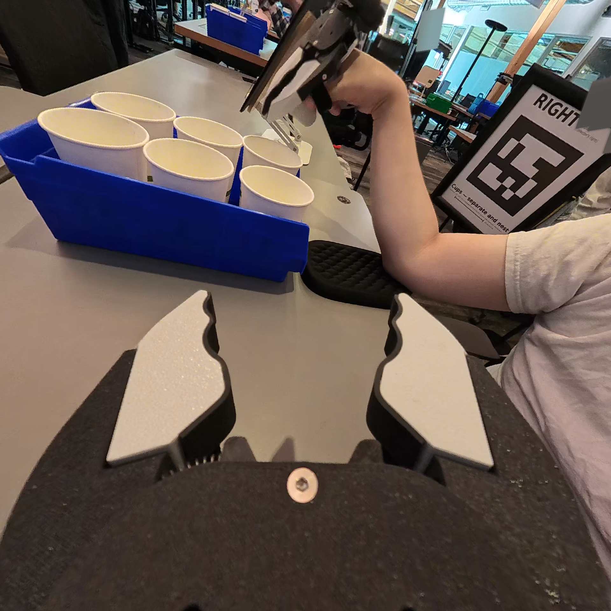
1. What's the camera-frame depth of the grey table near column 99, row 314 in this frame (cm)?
around 24.9 cm
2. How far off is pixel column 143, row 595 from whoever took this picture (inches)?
around 1.5 in
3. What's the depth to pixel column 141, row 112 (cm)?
around 34.5 cm
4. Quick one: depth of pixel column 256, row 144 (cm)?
around 37.1 cm
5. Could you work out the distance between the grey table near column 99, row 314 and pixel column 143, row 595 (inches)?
around 11.0 in
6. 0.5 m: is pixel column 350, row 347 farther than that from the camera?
no
